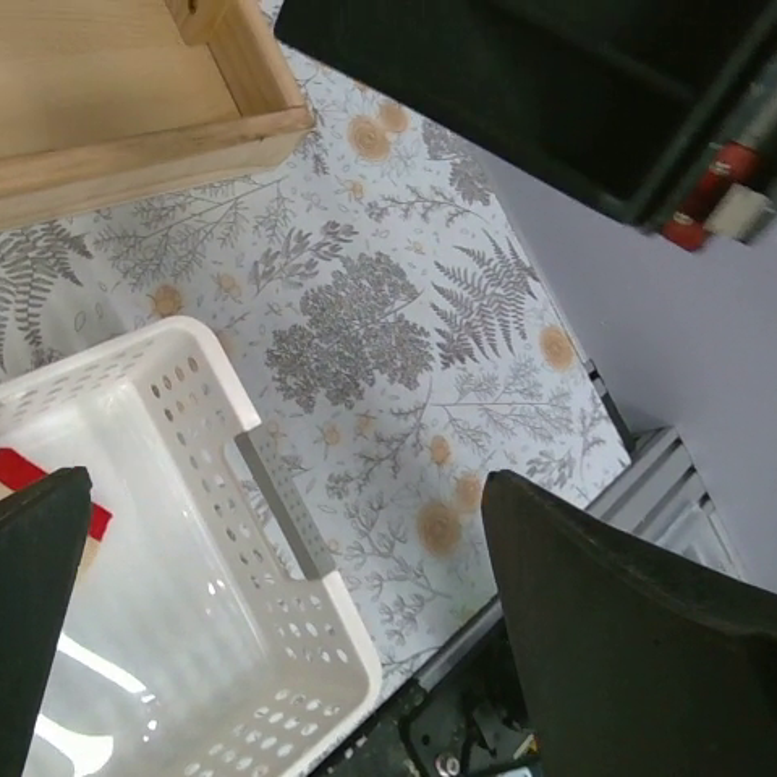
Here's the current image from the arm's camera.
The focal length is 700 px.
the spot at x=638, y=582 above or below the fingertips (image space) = below
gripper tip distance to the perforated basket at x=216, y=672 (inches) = 11
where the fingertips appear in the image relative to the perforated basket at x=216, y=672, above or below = above
